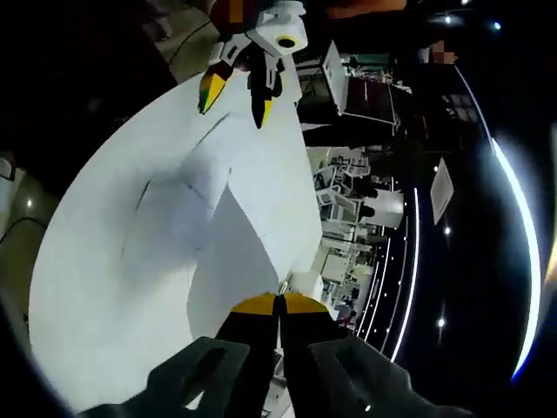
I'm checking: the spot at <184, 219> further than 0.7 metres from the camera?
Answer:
No.
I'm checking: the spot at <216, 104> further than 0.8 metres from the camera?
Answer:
No.
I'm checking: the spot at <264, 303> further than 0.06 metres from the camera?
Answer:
Yes.
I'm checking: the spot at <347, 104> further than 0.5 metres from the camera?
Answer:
Yes.
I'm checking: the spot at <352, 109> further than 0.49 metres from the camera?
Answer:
Yes.
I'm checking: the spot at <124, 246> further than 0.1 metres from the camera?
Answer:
Yes.
